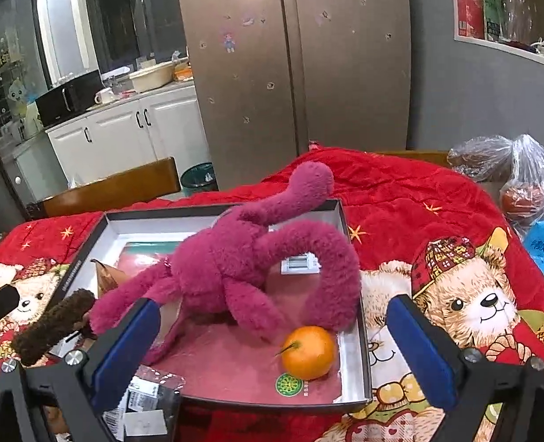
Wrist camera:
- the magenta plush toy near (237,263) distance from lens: 0.200m.
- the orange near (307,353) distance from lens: 0.169m.
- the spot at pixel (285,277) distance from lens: 0.258m.
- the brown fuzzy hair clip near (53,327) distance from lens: 0.173m.
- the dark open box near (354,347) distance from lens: 0.184m.
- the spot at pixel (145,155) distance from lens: 1.599m.
